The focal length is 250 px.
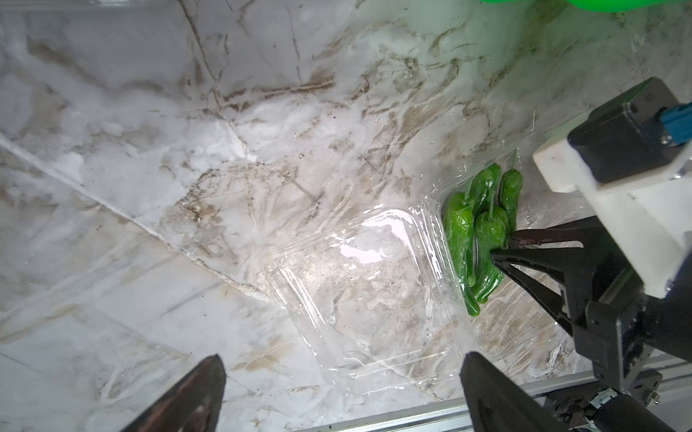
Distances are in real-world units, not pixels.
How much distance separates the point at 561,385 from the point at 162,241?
0.506 m

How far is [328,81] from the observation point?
0.183 meters

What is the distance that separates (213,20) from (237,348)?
239 mm

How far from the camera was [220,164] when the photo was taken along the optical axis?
183 mm

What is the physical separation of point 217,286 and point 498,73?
28.3 cm

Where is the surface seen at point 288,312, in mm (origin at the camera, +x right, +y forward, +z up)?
(-53, 227, -83)

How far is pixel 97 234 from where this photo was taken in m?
0.180

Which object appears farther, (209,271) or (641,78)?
(641,78)

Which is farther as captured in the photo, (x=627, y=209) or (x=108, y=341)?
(x=108, y=341)

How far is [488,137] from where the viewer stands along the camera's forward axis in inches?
8.65

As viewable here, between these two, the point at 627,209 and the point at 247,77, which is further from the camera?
the point at 247,77

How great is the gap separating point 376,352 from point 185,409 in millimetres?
225

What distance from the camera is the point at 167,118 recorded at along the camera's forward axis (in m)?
0.170

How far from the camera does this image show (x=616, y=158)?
0.375 ft

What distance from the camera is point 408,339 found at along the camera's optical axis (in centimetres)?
26.4

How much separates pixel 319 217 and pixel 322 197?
0.63 inches

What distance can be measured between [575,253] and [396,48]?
0.587 feet

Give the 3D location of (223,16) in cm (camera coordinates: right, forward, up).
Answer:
(-7.7, 16.1, 11.8)

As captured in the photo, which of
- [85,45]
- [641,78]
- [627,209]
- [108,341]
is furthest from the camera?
[641,78]

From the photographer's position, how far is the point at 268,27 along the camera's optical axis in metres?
0.168

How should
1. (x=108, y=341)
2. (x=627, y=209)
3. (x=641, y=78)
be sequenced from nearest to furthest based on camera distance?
(x=627, y=209)
(x=108, y=341)
(x=641, y=78)

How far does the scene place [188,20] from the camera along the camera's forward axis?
0.158 metres

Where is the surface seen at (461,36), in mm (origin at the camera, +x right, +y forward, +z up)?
(87, 193, 127)
